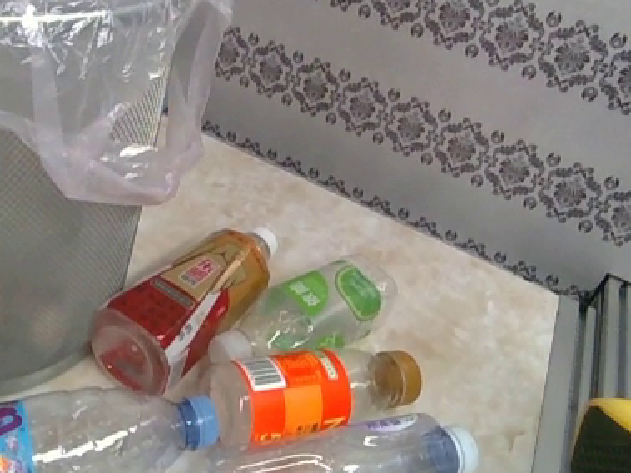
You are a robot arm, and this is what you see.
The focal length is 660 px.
The orange-labelled bottle near <305, 393> sits, compared with the red-labelled bottle near <168, 315>, to the right in the photo.
The green-labelled bottle near <322, 302> is the target; the vertical direction the orange-labelled bottle near <305, 393> needs to travel in the image is up.
The gripper backs away from the green-labelled bottle near <322, 302> by moving to the left.
Toward the red-labelled bottle near <168, 315>, the orange-labelled bottle near <305, 393> must move in the image in this vertical direction: up.
